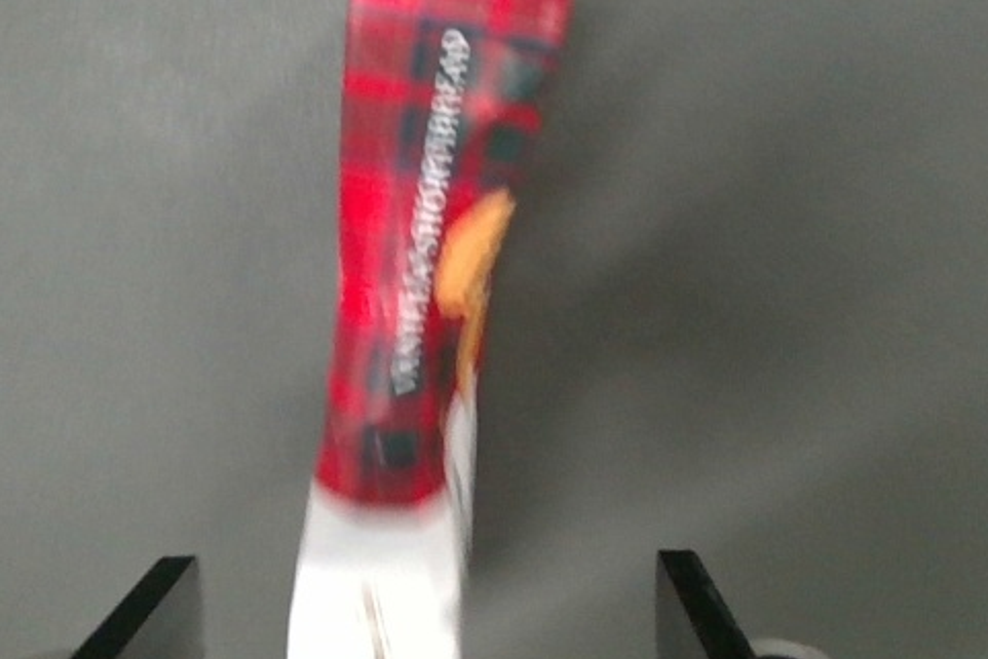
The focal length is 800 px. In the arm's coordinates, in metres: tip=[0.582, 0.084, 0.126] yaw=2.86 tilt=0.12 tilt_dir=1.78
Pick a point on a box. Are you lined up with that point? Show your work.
Box: pixel (438, 233)
Going straight down, the gripper lands at: (423, 511)
Offset right in the picture: about 0.005 m
Offset up in the picture: about 0.064 m
Picture right, in the arm's axes = (cos(yaw), sin(yaw)) = (cos(2.86), sin(2.86)) = (-0.961, 0.278)
Picture up, in the arm's axes = (-sin(yaw), cos(yaw)) = (-0.278, -0.961)
Move = offset right * picture right + offset up * picture up = 0.005 * (-0.961, 0.278) + 0.064 * (-0.278, -0.961) = (-0.023, -0.060) m
New position = tip + move = (0.582, 0.084) + (-0.023, -0.060) = (0.559, 0.024) m
Distance to move = sqrt((-0.023)^2 + (-0.060)^2) = 0.064 m
Lined up (within 0.02 m)? 0.064 >= 0.02, so no
